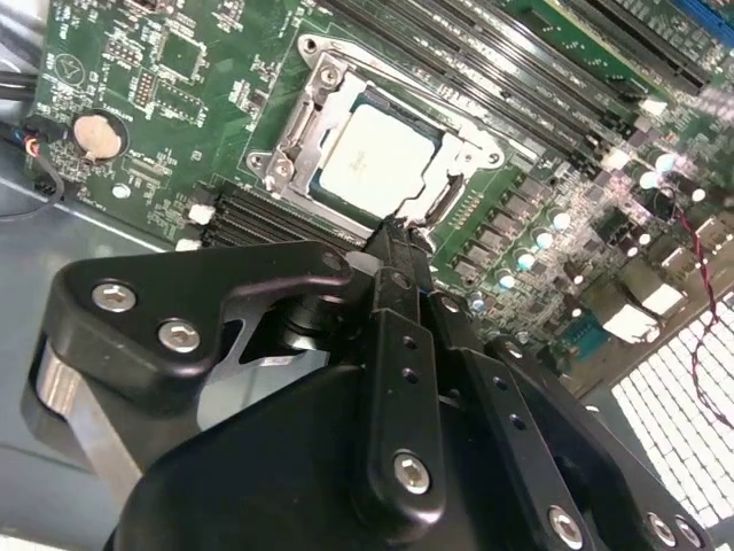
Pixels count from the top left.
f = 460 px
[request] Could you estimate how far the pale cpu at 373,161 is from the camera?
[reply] 20.2 cm
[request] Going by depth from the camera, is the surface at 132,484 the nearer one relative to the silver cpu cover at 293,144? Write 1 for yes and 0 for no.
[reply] 1
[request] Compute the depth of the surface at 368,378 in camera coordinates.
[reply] 8.1 cm
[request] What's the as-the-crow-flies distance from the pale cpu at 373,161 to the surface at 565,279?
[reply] 12.5 cm
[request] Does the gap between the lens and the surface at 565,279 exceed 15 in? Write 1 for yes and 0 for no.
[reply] 0
